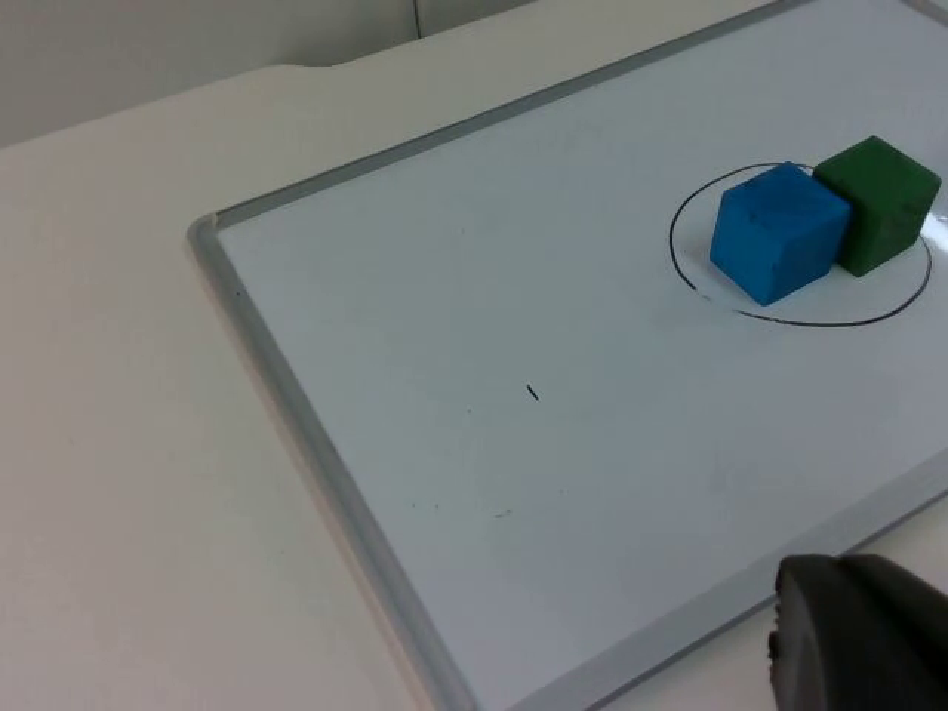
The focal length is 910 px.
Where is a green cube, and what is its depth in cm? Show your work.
Location: (890, 191)
Opposite edges: (850, 148), (904, 250)
Size in pixels = sqrt((904 - 850)^2 + (250 - 148)^2) = 115 px
Physical size ≈ 6.7 cm
Distance = focal length * physical size / size in pixels = 910 * 6.7 / 115 = 53.0 cm
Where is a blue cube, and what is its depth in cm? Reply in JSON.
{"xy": [781, 222], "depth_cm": 48.6}
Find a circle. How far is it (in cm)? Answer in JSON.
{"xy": [840, 299], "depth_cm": 51.9}
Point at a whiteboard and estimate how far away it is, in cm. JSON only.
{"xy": [578, 458], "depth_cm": 45.9}
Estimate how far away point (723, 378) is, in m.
0.487
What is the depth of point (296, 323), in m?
0.533
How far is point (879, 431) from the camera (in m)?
0.459
